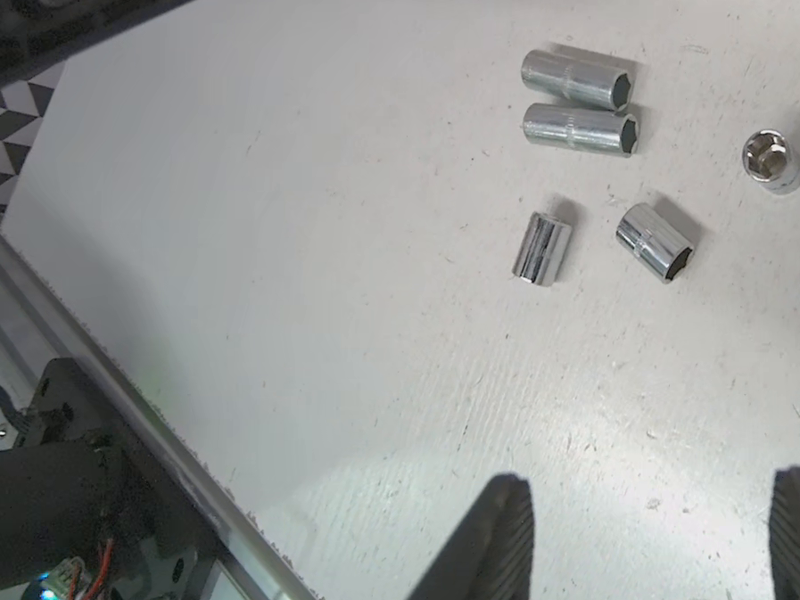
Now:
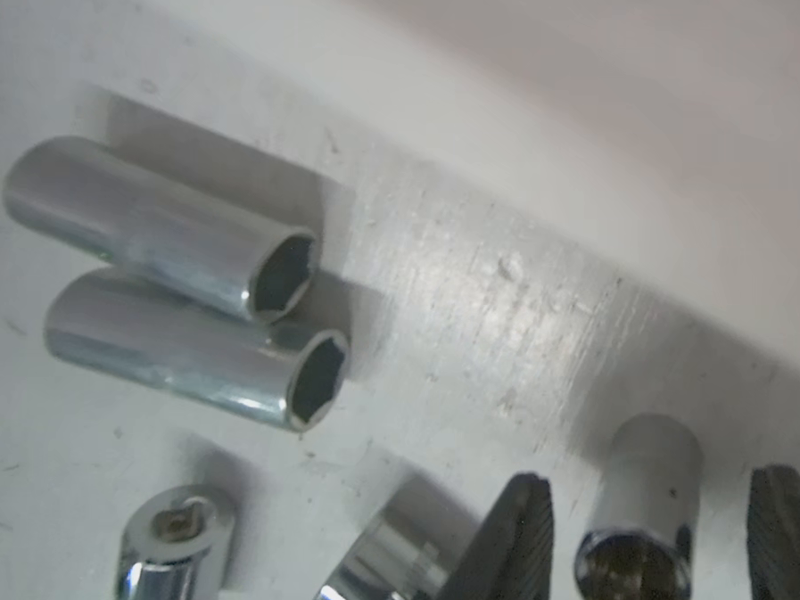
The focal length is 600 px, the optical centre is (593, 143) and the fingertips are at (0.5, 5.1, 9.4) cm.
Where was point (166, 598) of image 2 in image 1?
[552, 241]
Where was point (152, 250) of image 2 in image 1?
[573, 81]
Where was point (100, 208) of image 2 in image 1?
[555, 68]
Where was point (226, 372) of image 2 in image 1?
[595, 126]
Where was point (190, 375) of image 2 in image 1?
[581, 127]
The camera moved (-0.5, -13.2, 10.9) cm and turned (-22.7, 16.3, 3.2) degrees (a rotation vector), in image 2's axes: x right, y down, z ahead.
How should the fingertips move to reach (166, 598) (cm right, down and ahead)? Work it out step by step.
In image 1: (552, 241)
Lens distortion: small
Corrected for the turn = (552, 241) rotated by (22.7, -16.3, -3.2) degrees = (367, 4)
Parallax in y = 4 − 598 = -594 px
Pixels from centre = 4 − 143 = -139 px
Depth = (focal length × move down − pixels from centre × move ahead) / parallax = (600 × (-13.2) − (-139) × 10.9) / (-594) = (-7920 − (-1515.1)) / (-594) = -6404.9 / (-594) = 10.8 cm
Right of the camera ≈ -7.8 cm
Down from the camera ≈ 7.7 cm
From the fingertips = (right, down, depth) − fingertips = (-7.8, 7.7, 10.8) − (0.5, 5.1, 9.4) = (-8.3, 2.6, 1.4) cm
Between the fingers? no
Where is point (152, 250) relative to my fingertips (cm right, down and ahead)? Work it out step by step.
In image 1: (573, 81)
Lens distortion: small
Corrected for the turn = (573, 81) rotated by (22.7, -16.3, -3.2) degrees = (366, -191)
Parallax in y = -191 − 250 = -441 px
Pixels from centre = -191 − 143 = -334 px
Depth = (focal length × move down − pixels from centre × move ahead) / parallax = (600 × (-13.2) − (-334) × 10.9) / (-441) = (-7920 − (-3640.6)) / (-441) = -4279.4 / (-441) = 9.7 cm
Right of the camera = (x − centre x) × depth / focal length = (152 − 593) × 9.7 / 600 = -7.1 cm
Down from the camera = (y − centre y) × depth / focal length = (250 − 143) × 9.7 / 600 = 1.7 cm
From the fingertips = (right, down, depth) − fingertips = (-7.1, 1.7, 9.7) − (0.5, 5.1, 9.4) = (-7.6, -3.4, 0.3) cm
Between the fingers? no
